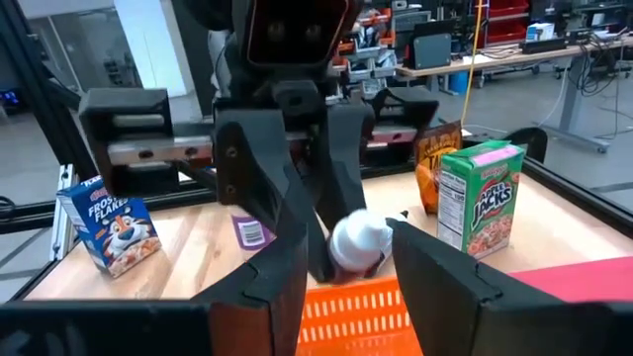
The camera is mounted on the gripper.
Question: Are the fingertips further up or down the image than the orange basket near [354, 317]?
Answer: up

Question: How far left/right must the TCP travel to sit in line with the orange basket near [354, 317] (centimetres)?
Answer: right by 2.0

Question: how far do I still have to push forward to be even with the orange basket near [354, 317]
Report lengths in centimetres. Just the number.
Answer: 12.4

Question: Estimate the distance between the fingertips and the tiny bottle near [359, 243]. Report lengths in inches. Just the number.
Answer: 0.2

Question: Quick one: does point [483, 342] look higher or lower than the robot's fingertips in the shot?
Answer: lower

